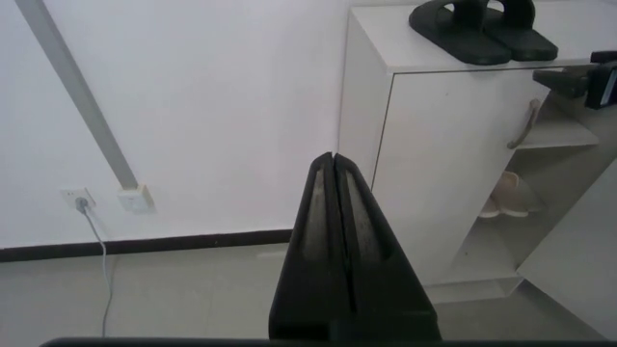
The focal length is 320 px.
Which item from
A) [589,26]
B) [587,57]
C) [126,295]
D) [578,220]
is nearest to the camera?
[587,57]

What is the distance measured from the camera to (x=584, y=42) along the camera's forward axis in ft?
1.430

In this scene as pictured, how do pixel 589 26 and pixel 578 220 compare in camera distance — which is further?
pixel 578 220

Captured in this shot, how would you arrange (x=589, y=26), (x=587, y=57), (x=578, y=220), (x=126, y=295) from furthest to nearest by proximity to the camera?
(x=126, y=295), (x=578, y=220), (x=589, y=26), (x=587, y=57)

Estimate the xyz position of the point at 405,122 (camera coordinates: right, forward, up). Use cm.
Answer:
(13.6, 43.0, 7.6)

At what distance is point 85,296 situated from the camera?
0.883 m

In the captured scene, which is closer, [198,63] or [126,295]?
[198,63]

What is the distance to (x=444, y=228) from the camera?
62.7 centimetres

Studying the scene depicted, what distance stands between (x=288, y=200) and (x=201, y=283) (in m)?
0.361

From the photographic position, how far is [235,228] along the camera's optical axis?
0.949m

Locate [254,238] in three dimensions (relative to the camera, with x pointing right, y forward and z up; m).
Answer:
(-0.162, 0.983, -0.192)

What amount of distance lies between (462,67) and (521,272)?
0.668m

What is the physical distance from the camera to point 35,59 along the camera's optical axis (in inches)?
22.71

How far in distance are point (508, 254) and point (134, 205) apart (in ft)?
3.329

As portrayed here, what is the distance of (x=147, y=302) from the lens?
0.878 meters

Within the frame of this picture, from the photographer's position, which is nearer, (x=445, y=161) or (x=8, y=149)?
(x=445, y=161)

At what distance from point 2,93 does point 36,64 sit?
109 mm

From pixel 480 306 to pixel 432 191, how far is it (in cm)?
59.4

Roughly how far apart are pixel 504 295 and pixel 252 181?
2.711 ft

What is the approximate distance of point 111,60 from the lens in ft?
1.950

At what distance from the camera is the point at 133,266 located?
0.940m

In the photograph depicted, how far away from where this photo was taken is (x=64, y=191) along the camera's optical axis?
78.4 cm

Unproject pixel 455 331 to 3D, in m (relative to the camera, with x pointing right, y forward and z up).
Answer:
(0.416, 0.861, -0.429)
